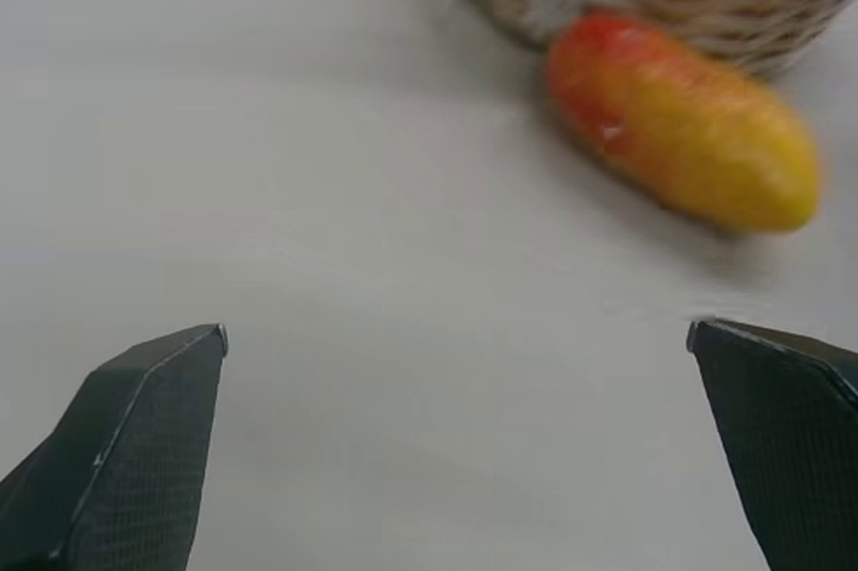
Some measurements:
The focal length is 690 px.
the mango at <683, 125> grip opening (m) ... 0.055
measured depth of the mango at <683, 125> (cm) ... 23.5
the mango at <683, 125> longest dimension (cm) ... 11.5
